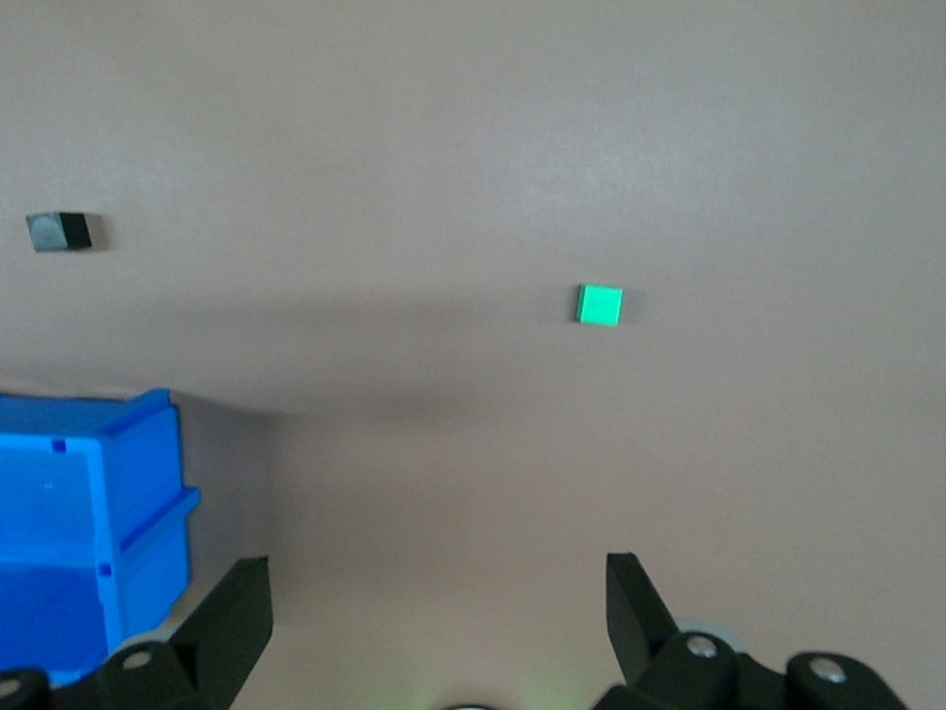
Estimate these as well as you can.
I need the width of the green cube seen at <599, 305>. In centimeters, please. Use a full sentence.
Side to side, the width of the green cube seen at <599, 305> is about 4.2 cm.
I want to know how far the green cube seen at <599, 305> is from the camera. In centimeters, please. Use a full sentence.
From where the picture was taken, the green cube seen at <599, 305> is about 54.6 cm away.
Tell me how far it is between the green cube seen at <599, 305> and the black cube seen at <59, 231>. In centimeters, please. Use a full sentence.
From the green cube seen at <599, 305> to the black cube seen at <59, 231> it is 52.3 cm.
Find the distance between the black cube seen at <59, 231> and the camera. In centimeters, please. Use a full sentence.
The camera is separated from the black cube seen at <59, 231> by 54.4 cm.
